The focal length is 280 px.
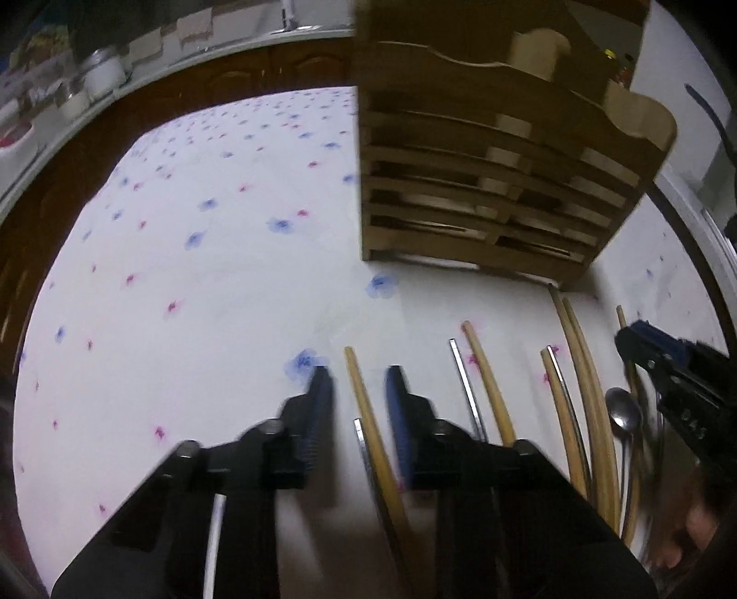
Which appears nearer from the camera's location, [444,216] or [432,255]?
[444,216]

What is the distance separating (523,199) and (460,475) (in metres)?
0.113

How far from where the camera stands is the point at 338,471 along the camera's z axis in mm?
104

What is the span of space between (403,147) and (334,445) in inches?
4.92

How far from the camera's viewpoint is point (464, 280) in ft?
0.503

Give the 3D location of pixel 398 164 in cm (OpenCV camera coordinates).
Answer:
(1.8, -5.7, 10.7)

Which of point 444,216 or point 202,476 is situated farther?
point 444,216

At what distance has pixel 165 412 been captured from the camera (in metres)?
0.112

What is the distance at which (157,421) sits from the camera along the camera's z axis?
109 mm

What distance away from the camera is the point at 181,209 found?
7.47 inches

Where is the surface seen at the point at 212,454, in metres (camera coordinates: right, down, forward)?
(-0.045, 0.047, 0.072)

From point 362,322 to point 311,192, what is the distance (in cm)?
10.9

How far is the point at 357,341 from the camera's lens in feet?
0.442

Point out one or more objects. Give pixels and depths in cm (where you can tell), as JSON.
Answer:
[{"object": "wooden slatted utensil holder", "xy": [498, 184], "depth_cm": 10.4}, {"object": "spoon", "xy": [623, 415]}]

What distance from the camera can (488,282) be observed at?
0.153 meters

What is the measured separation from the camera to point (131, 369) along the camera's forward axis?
12.2 cm

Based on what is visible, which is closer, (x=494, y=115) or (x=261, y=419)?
(x=494, y=115)

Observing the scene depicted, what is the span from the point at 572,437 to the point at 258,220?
23.1 cm
